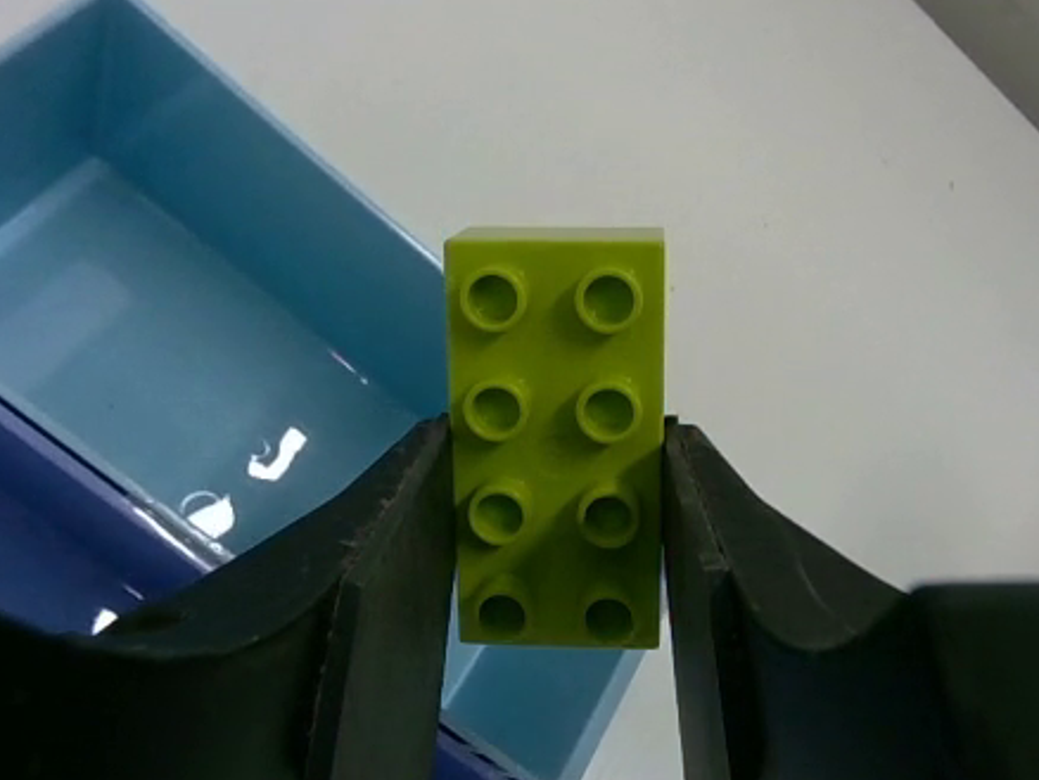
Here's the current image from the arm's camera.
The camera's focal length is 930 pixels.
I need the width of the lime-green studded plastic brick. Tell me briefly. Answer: It's about 30 mm across.
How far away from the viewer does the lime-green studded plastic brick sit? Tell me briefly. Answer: Around 130 mm.
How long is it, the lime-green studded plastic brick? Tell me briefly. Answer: Roughly 63 mm.
